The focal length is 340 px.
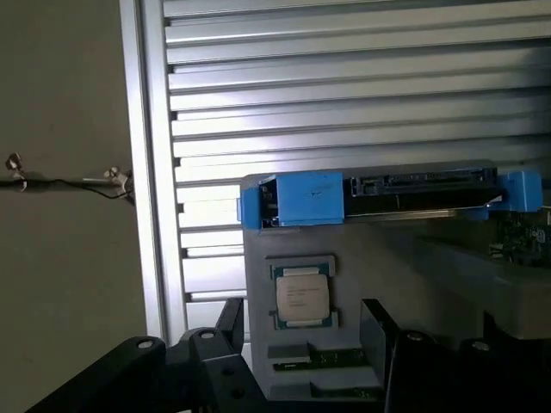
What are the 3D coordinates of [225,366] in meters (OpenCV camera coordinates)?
(-0.012, 0.039, 0.085)

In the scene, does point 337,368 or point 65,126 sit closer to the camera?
point 337,368

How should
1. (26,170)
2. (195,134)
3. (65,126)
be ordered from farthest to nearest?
1. (65,126)
2. (26,170)
3. (195,134)

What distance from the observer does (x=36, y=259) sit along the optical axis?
113.5 centimetres

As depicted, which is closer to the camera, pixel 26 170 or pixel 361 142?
pixel 361 142

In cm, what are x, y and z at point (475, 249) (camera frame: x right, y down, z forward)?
(16.2, 3.1, 27.2)

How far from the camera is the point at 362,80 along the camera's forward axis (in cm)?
28.3

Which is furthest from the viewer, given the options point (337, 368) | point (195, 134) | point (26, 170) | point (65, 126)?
point (65, 126)

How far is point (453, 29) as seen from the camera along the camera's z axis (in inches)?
10.92

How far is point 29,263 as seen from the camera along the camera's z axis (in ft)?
3.731

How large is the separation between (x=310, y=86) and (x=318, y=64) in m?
0.020

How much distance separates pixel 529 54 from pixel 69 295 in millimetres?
1315

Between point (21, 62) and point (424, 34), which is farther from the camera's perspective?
point (21, 62)

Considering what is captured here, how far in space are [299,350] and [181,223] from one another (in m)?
0.145

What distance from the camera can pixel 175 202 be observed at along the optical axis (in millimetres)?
290

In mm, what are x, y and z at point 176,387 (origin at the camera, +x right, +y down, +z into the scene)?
(-28, 52, 98)

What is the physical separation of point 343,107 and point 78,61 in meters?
1.146

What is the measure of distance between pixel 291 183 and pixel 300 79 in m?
0.183

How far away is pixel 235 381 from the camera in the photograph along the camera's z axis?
78 mm

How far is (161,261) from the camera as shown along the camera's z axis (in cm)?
29.8

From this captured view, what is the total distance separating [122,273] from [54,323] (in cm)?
30.4

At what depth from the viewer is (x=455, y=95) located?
0.281 metres

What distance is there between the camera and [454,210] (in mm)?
137
